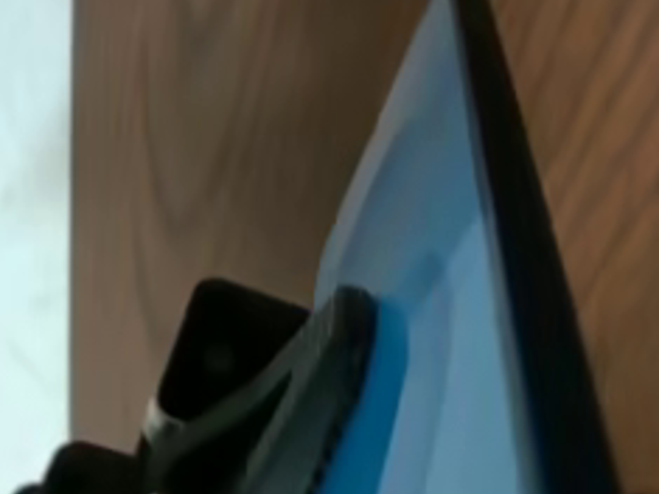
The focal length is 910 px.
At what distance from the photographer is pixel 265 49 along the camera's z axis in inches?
16.19

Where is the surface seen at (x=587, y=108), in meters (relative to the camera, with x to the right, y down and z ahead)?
(0.089, -0.048, 0.315)

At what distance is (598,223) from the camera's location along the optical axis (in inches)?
12.81

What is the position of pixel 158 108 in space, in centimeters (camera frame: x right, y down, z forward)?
(-8.9, -7.2, 47.8)

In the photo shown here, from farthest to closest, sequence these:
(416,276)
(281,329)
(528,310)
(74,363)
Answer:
(74,363)
(281,329)
(416,276)
(528,310)

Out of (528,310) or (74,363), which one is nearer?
(528,310)

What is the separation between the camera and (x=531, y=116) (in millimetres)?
330

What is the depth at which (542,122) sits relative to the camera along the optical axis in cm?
32.8

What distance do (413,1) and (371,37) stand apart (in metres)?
0.026

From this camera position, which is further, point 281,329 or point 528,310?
point 281,329

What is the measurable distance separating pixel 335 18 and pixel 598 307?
0.157m

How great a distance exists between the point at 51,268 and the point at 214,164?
178 millimetres

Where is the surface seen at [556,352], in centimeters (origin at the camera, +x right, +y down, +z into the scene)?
(1.9, 0.9, 7.5)

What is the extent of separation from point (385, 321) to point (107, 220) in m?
0.454

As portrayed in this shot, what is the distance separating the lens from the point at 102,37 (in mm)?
490

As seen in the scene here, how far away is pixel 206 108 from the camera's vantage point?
17.77 inches

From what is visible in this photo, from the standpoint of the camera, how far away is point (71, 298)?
0.607m

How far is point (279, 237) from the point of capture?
1.464ft

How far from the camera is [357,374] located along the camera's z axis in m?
0.114

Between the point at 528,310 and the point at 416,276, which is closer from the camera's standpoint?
the point at 528,310

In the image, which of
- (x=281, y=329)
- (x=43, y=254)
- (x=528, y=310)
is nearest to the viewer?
(x=528, y=310)

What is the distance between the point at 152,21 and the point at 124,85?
4.8 centimetres

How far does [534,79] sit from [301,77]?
11.5 centimetres
